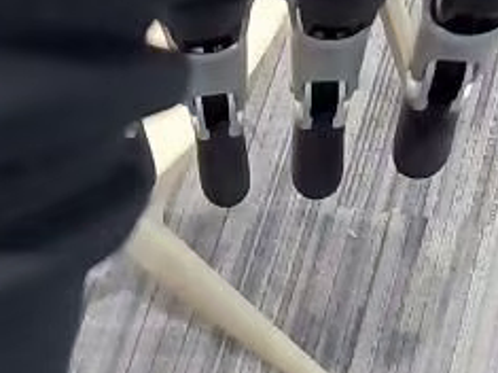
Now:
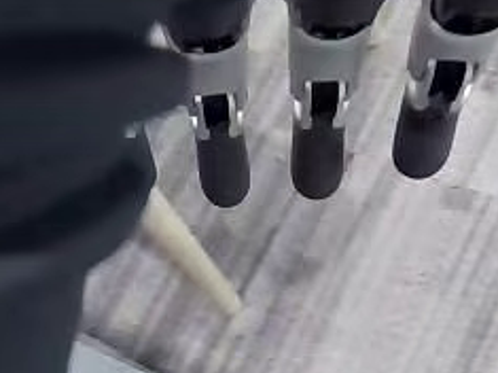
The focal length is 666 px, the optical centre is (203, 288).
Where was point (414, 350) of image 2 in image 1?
out of view
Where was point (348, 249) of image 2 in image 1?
[446, 316]
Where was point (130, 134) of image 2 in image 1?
on the gripper
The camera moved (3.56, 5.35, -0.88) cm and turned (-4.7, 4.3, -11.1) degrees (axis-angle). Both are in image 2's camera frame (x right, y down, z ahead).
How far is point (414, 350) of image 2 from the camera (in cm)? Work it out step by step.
Match in image 1: out of view, so can't triangulate
Depth by eye: about 62.6 cm
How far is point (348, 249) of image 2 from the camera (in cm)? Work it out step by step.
Match in image 1: (446, 316)
Lens distortion: small
Corrected for the turn = (446, 316) rotated by (4.7, -4.3, 11.1) degrees = (386, 302)
Parallax in y = 302 - 249 = 53 px
Pixels from centre = 302 - 288 = 14 px
Depth = (focal length * move down - pixels from centre * move ahead) / parallax = (666 * 5.35 - 14 * (-0.88)) / 53 = (3563.1 - (-12.32)) / 53 = 3575.42 / 53 = 67.5 cm
